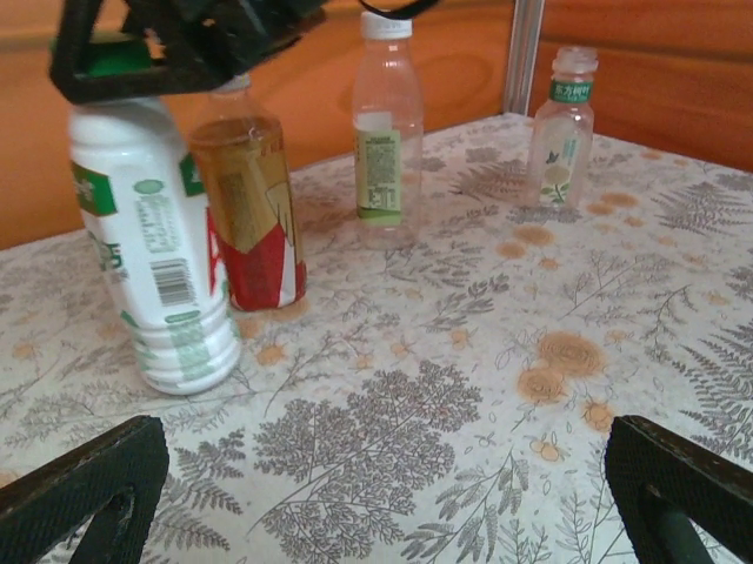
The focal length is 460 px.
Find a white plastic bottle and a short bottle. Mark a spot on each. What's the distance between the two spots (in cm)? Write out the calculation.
White plastic bottle: pixel (388, 100), depth ≈ 37.0 cm
Short bottle: pixel (562, 122), depth ≈ 45.2 cm
Offset across the image ≈ 17.5 cm
Depth offset = 45.2 - 37.0 = 8.2 cm
Distance = √(offset across the image² + depth offset²) = √(17.5² + 8.2²) = 19.3 cm
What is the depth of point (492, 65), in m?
0.83
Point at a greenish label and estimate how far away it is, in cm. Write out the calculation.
Pixel: (92, 185)
Opposite edges: (88, 169), (100, 215)
Size in the image = √((100 - 88)² + (215 - 169)²) = 48 px
True size ≈ 2.2 cm
Depth = focal length · true size / size in the image = 460 · 2.2 / 48 = 21.1 cm
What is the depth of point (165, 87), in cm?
17.5
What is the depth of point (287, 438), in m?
0.27
